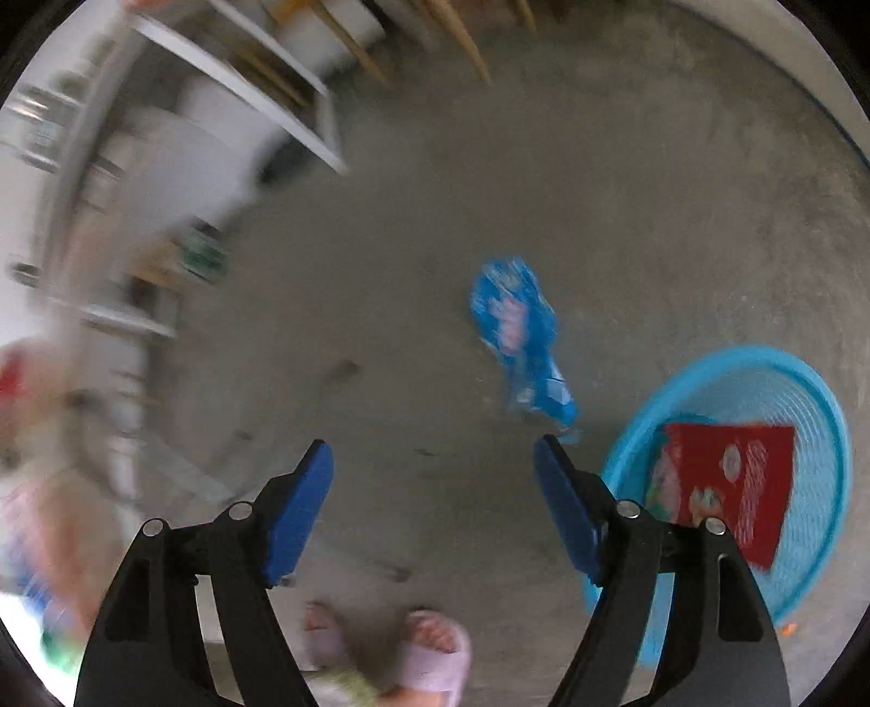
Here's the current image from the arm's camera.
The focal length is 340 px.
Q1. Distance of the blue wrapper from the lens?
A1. about 17.5 inches

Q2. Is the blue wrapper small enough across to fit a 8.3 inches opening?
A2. yes

